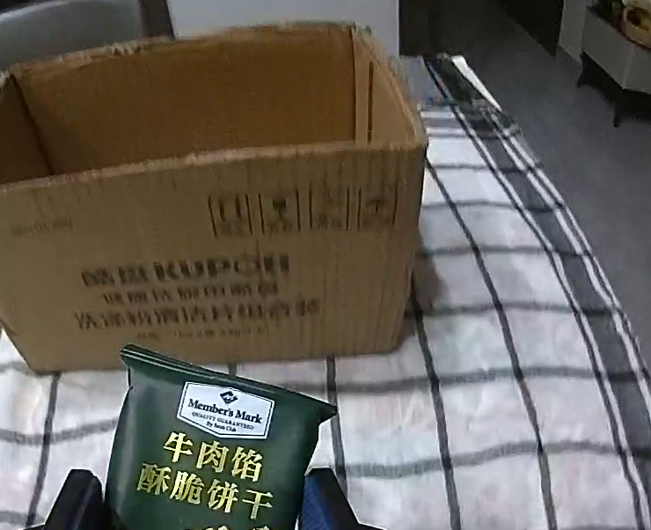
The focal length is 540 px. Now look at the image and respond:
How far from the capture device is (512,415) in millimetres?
298

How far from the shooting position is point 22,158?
31.4cm

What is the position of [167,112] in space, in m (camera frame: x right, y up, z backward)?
(-0.101, 0.104, -0.342)

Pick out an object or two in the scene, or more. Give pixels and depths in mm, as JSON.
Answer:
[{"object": "green beef cracker packet", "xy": [201, 523], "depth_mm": 103}]

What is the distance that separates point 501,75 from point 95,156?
2299 millimetres

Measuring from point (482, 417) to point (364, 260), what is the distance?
0.393 ft

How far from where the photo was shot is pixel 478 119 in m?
0.534

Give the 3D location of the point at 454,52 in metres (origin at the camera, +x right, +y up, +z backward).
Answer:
(0.657, 1.019, -2.436)

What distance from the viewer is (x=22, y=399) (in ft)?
0.970

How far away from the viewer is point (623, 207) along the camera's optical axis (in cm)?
164.2

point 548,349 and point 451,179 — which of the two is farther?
point 451,179

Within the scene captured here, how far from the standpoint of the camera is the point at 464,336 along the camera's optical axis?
338mm

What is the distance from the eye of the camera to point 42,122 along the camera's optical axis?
0.330m

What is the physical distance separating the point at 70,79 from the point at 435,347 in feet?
0.946

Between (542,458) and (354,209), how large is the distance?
0.176m

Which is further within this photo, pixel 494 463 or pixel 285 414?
pixel 494 463

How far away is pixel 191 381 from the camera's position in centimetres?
11.4

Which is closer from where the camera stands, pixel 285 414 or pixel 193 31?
pixel 285 414
